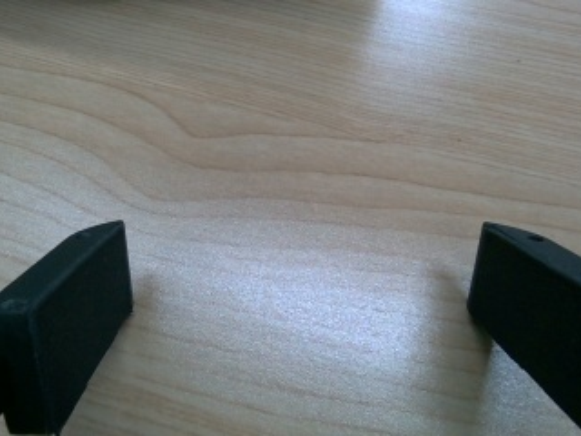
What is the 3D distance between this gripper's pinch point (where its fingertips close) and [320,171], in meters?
0.024

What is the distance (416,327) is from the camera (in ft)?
0.332

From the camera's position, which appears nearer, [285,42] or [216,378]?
[216,378]

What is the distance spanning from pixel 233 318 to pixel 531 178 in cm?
9.9

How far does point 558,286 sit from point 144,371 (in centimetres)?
8.6

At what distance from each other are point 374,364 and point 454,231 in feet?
0.148

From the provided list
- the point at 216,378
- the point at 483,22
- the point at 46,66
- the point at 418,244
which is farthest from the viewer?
the point at 483,22

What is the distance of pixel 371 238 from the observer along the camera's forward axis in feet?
0.368

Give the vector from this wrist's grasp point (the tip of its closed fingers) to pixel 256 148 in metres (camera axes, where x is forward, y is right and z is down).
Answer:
(0.011, -0.012, -0.028)

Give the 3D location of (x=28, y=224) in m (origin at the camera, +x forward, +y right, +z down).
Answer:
(0.107, -0.075, 0.002)

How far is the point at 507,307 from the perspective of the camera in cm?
8.0

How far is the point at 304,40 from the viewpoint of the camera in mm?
148

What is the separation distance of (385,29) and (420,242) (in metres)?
0.089

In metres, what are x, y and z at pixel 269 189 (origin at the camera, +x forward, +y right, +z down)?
(0.117, -0.006, -0.008)

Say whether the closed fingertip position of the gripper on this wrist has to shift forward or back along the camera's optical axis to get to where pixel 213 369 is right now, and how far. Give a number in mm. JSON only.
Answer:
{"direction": "back", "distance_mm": 20}

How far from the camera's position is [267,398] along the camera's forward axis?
91 millimetres

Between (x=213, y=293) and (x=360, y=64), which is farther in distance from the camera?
(x=360, y=64)

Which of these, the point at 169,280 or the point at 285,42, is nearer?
the point at 169,280

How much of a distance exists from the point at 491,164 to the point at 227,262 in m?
0.087

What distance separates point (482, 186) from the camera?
0.123m

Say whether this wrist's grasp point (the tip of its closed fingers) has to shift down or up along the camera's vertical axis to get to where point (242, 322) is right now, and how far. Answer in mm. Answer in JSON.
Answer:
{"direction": "down", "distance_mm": 20}

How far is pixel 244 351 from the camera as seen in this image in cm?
9.5

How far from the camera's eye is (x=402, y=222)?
4.54 inches

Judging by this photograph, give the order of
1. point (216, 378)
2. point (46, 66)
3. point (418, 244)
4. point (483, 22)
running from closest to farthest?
point (216, 378) → point (418, 244) → point (46, 66) → point (483, 22)

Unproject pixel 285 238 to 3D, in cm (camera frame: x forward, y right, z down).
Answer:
(11.0, -0.1, 0.6)

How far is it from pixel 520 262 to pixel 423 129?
0.219ft

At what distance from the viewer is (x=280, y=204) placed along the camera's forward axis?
115 mm
